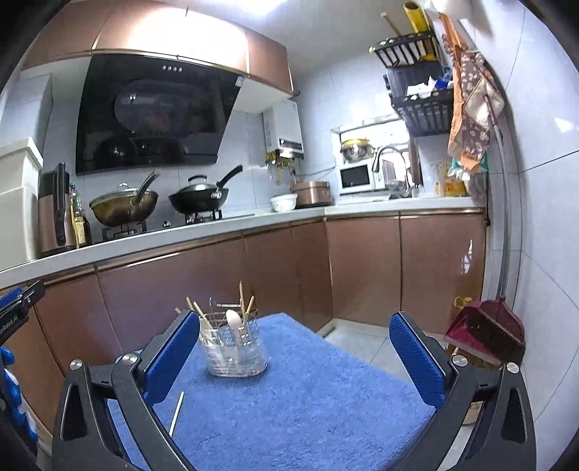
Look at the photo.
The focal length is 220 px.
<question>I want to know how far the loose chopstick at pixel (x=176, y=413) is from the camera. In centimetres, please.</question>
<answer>about 30.0 cm</answer>
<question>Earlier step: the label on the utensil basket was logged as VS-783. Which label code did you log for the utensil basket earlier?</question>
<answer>VS-783</answer>
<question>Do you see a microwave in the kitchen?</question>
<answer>Yes, there is a white microwave at the back.</answer>
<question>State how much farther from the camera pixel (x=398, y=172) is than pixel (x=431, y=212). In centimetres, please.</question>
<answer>about 52.7 cm</answer>
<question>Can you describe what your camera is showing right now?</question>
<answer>It shows a kitchen with brown cabinets, two pans on a long counter, a black range hood above, and a blue surface in front of my gripper with a wire basket of utensils on it.</answer>
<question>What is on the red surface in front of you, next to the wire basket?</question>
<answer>The surface is blue; a thin stick lies there.</answer>
